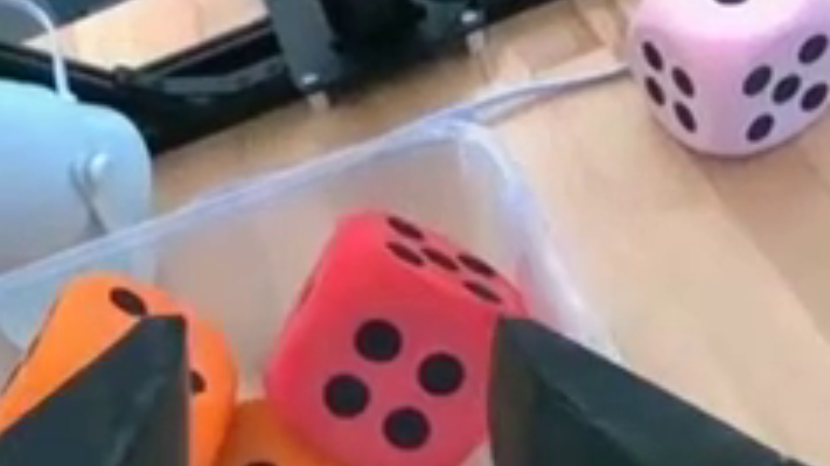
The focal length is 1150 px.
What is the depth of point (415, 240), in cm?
44.5
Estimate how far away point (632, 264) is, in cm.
57.6
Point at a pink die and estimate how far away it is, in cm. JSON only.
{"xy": [737, 19], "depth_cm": 55.9}
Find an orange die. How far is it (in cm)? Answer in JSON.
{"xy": [99, 306], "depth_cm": 45.1}
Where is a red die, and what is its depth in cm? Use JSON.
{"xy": [379, 359], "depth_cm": 41.8}
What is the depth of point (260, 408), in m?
0.477
